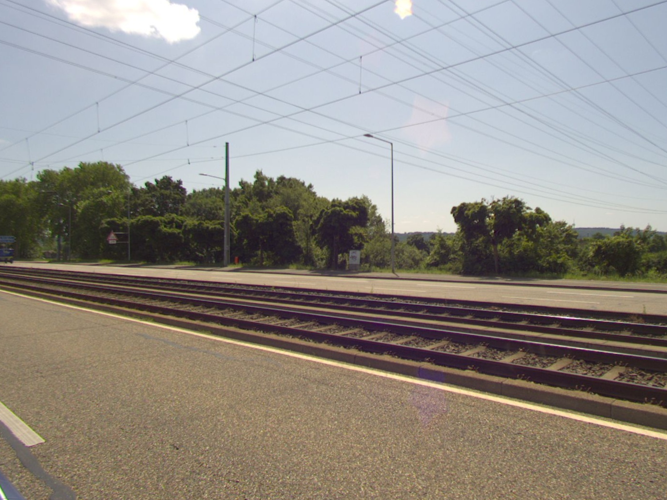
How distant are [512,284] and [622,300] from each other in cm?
781

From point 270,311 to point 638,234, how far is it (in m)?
22.6

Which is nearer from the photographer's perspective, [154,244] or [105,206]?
[154,244]

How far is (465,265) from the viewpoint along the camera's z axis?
88.9ft

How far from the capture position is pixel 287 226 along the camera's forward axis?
133 ft

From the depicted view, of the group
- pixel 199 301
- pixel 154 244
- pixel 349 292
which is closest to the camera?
pixel 199 301

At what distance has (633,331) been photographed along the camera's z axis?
8.48 meters

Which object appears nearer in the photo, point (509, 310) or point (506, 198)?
point (509, 310)

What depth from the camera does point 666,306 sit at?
11.9 meters

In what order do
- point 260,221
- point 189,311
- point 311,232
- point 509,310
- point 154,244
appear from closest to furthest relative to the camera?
point 509,310, point 189,311, point 311,232, point 260,221, point 154,244

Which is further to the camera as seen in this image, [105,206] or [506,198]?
[105,206]

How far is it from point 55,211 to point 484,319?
277 feet

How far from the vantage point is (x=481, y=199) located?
1019 inches

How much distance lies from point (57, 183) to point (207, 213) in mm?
28540

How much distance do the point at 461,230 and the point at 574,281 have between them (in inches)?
335

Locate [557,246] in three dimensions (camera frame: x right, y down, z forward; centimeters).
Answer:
(1364, -20, 2816)

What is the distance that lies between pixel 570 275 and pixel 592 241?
11.9 feet

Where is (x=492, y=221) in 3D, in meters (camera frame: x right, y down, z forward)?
(9.25, -1.58, 27.04)

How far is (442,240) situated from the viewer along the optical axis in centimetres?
3058

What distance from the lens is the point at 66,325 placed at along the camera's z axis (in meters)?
10.0

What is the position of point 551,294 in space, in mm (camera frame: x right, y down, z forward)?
(7717, 1540, 16390)

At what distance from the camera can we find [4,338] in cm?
879

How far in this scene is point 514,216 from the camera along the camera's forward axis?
79.3 ft
